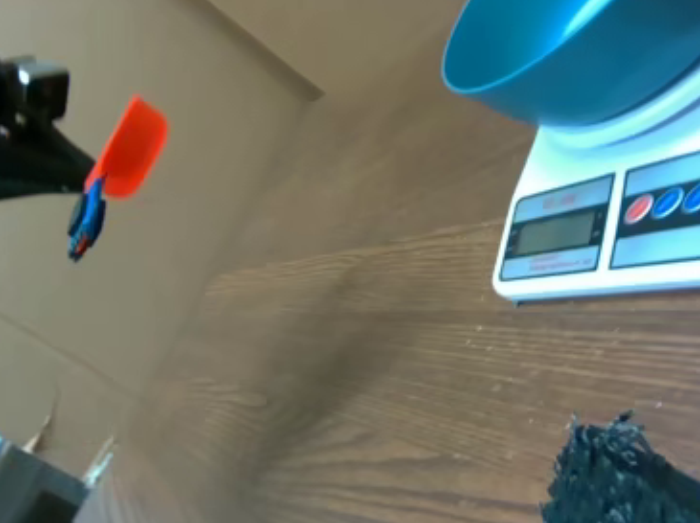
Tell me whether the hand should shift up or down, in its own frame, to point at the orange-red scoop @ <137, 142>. down
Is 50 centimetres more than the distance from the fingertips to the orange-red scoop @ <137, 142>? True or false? true
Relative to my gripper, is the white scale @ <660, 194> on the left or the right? right
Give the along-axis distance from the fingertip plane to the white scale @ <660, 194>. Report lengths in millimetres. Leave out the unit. 197
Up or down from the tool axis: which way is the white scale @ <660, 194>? down
